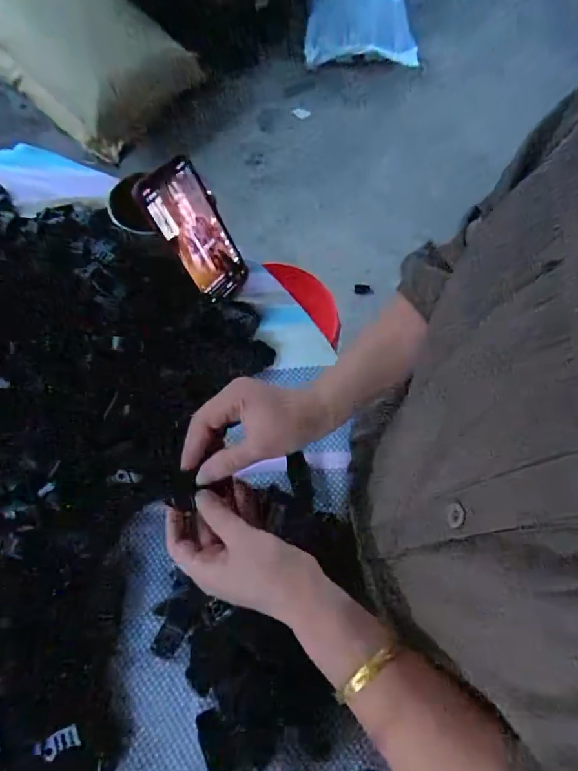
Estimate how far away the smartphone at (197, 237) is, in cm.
52.4
